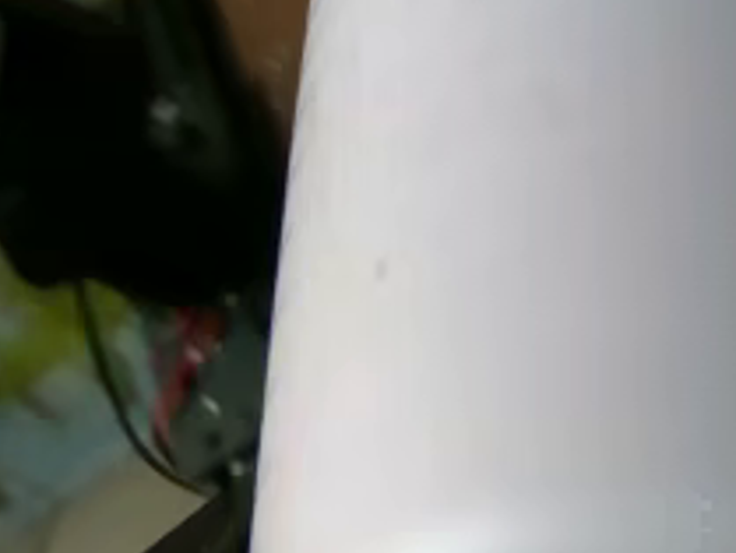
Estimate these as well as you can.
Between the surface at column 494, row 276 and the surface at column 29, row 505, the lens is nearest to the surface at column 494, row 276.
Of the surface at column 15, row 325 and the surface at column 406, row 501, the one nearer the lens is the surface at column 406, row 501.
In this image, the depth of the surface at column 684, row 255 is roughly 0.068m.
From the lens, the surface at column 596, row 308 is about 0.068m away.
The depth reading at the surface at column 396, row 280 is 0.077m.
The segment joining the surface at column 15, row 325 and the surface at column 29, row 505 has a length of 0.388m.
